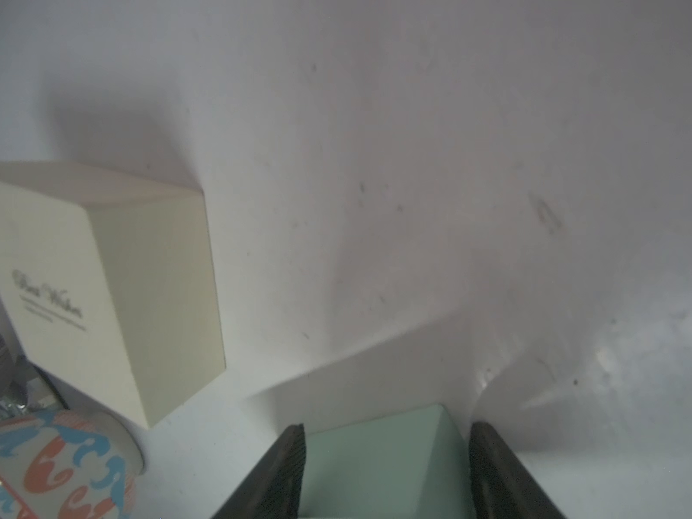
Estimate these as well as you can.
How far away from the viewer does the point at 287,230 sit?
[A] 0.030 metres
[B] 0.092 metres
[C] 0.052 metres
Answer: B
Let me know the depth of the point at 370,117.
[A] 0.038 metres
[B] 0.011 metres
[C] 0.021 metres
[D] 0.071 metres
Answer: D
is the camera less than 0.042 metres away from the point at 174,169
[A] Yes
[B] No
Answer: B
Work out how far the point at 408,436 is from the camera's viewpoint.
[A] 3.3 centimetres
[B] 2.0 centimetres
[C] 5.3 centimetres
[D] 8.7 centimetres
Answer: D
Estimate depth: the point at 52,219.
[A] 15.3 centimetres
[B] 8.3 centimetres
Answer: B
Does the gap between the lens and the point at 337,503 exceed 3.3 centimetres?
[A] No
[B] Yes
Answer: B
